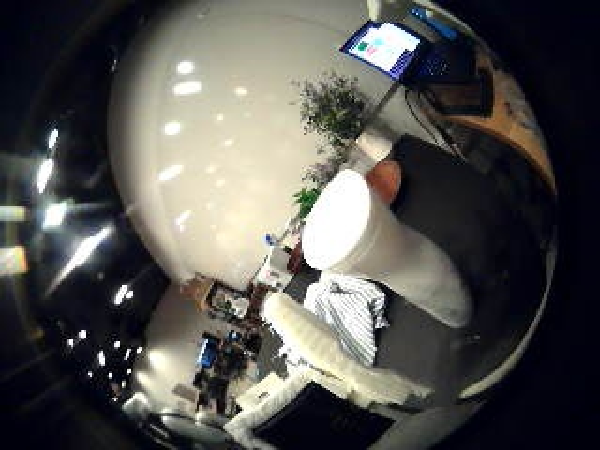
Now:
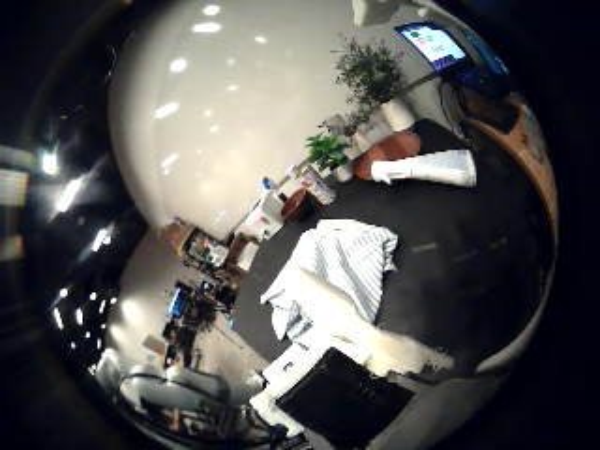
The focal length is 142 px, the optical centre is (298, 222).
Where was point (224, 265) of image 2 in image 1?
[247, 315]
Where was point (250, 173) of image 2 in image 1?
[257, 225]
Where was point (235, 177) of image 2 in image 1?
[243, 233]
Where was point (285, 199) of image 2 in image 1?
[290, 252]
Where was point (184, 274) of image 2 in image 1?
[211, 325]
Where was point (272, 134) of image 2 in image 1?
[266, 191]
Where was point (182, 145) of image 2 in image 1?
[190, 209]
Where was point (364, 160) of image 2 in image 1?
hidden
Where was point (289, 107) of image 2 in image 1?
[274, 165]
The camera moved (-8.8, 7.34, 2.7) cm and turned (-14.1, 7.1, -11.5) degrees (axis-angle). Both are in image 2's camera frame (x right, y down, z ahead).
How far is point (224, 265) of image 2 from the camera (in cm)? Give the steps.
Same point in image 1: (247, 315)
Lens distortion: too large to triangulate
Depth ≈ 147.9 cm
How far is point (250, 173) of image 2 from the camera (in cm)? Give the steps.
Same point in image 1: (257, 225)
Lens distortion: small
Corrected for the turn = (257, 225) rotated by (14.1, -7.1, 11.5) degrees = (239, 178)
Shift in x = 239 − 250 = -11 px
Pixels from centre = 239 − 298 = -59 px
Depth = (focal length × move right − pixels from centre × move ahead) / shift = (142 × (-8.8) − (-59) × 2.7) / (-11) = (-1249.6 − (-159.3)) / (-11) = -1090.3 / (-11) = 99.1 cm
